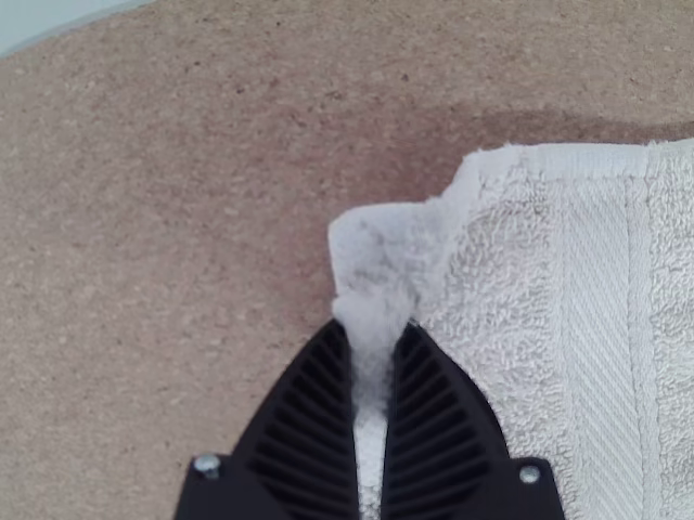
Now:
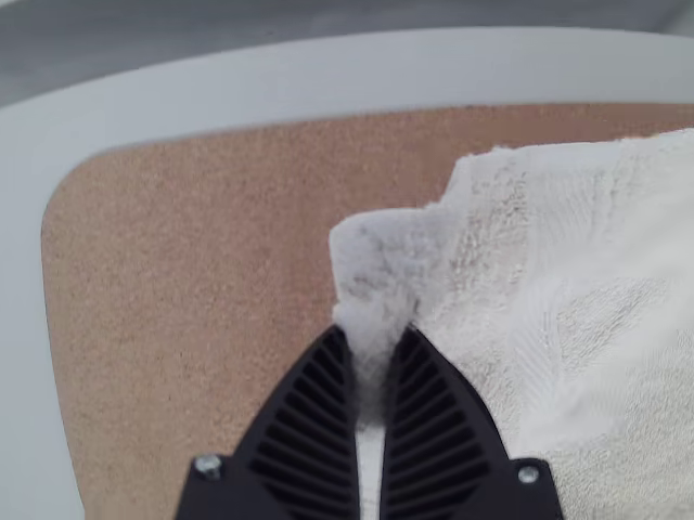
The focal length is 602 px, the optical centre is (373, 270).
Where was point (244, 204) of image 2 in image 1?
[275, 131]
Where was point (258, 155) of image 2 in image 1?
[302, 27]
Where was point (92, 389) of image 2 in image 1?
[30, 492]
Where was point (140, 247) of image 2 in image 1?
[68, 236]
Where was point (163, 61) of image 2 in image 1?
out of view
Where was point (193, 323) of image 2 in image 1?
[184, 388]
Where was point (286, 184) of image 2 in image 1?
[366, 87]
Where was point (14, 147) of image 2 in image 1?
out of view
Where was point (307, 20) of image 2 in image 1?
out of view
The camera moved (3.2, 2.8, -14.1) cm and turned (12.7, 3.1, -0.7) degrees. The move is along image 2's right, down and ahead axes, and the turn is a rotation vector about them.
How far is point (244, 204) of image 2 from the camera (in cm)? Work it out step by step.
Same point in image 1: (275, 131)
Lens distortion: small
Corrected for the turn = (275, 131) rotated by (-12.7, -3.1, 0.7) degrees = (245, 265)
Disparity in y = 265 - 204 = 61 px
Pixels from centre = 265 - 270 = -5 px
Depth = (focal length * move down - pixels from centre * move ahead) / disparity = (602 * 2.8 - (-5) * (-14.1)) / 61 = (1685.6 - 70.5) / 61 = 1615.1 / 61 = 26.5 cm
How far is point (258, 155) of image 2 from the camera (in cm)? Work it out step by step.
Same point in image 1: (302, 27)
Lens distortion: too large to triangulate
Depth by eye ≈ 26.8 cm
